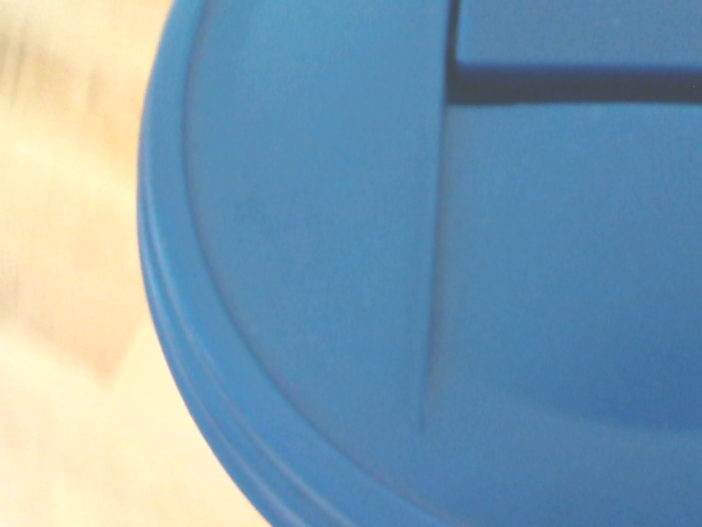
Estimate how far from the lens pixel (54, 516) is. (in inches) I'd estimate 15.9 in.
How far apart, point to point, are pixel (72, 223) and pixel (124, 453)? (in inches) About 5.3 in, straight-line.
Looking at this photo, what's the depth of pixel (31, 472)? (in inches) The camera is 16.2 in from pixel (31, 472).
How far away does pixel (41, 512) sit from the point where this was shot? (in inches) Maybe 16.0 in.
